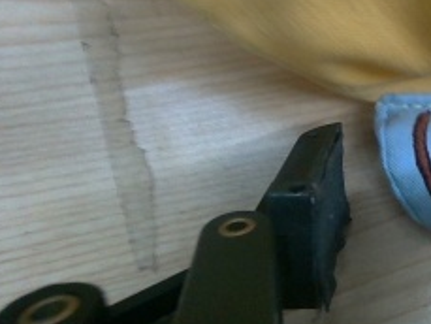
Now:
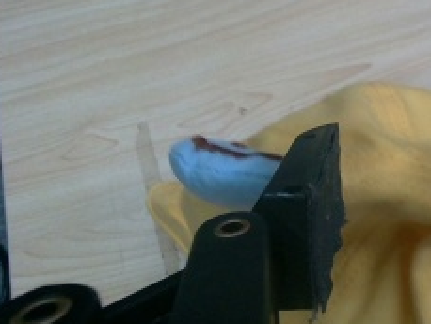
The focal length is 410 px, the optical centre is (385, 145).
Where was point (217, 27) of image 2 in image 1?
out of view
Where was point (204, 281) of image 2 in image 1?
on the gripper
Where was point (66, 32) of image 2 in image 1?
out of view
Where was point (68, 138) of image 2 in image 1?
out of view
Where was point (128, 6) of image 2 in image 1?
out of view
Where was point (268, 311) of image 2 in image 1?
on the gripper
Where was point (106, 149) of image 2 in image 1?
out of view
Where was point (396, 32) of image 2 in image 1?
out of view
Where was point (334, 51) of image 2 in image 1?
out of view
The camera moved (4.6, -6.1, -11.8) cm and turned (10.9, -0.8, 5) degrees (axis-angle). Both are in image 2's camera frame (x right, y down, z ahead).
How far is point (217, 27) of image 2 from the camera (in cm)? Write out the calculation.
Match in image 1: out of view, so can't triangulate
Depth ≈ 29.5 cm
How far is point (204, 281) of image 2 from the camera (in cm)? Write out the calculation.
Match in image 1: it moves with the camera, so can't triangulate
Depth ≈ 5.8 cm
